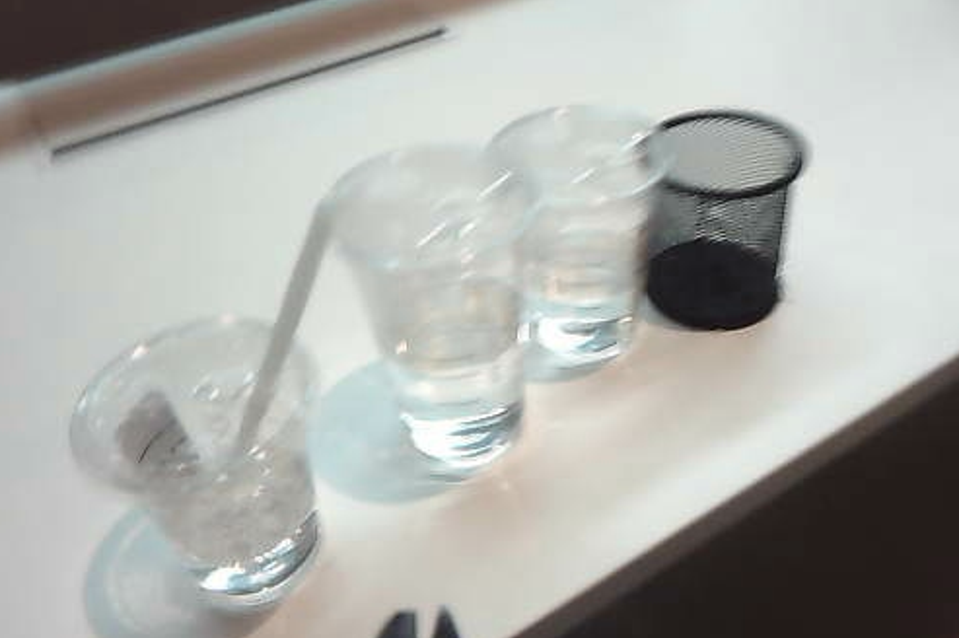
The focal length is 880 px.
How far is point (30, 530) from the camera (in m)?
0.446
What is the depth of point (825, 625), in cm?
112.2
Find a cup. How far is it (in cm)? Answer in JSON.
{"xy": [152, 432], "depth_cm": 36.3}
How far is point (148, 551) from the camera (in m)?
0.432
